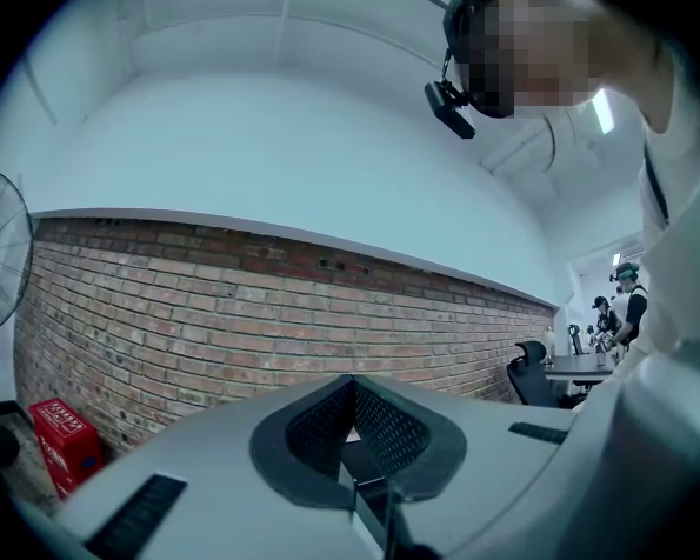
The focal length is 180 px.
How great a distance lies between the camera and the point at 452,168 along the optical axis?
3.944ft

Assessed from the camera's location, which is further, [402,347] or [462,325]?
[462,325]

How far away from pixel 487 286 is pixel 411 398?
1381 mm

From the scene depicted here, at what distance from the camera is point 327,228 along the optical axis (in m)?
0.67

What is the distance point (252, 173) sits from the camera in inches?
24.61

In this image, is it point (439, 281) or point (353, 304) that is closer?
point (353, 304)

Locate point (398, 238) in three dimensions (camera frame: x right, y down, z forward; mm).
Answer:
(215, -189, 771)

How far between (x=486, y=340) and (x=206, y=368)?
1.57m

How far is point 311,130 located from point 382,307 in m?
1.01

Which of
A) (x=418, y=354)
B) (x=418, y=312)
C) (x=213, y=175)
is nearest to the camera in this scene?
(x=213, y=175)

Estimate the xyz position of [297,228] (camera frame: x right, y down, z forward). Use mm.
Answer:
(-195, -188, 630)

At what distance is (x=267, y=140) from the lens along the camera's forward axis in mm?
693

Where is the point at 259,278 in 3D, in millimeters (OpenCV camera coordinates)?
(-359, -9, 667)

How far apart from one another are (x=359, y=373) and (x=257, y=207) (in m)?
0.77

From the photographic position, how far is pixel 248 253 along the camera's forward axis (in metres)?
0.68

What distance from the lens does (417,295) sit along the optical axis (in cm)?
88.9

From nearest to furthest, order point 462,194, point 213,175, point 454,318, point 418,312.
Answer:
point 213,175
point 418,312
point 454,318
point 462,194

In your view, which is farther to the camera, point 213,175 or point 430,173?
point 430,173

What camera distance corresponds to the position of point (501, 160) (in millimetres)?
1412

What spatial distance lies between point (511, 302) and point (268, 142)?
6.919 feet

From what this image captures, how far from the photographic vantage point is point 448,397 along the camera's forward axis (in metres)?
0.07

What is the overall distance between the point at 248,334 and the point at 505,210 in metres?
2.37

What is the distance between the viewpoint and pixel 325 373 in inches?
25.33
